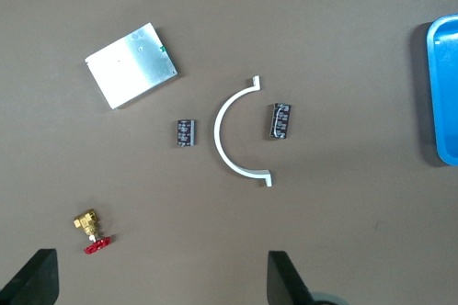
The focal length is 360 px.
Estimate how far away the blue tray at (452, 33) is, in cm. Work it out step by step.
Actual span ≈ 25.9 cm
Edge pixels: (451, 16), (451, 164)
Span in pixels = 164 - 16 = 148 px
Depth = focal length · actual span / span in pixels = 360 · 25.9 / 148 = 63.0 cm
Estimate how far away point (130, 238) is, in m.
0.683
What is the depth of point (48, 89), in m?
0.658
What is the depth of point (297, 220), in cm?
67.5
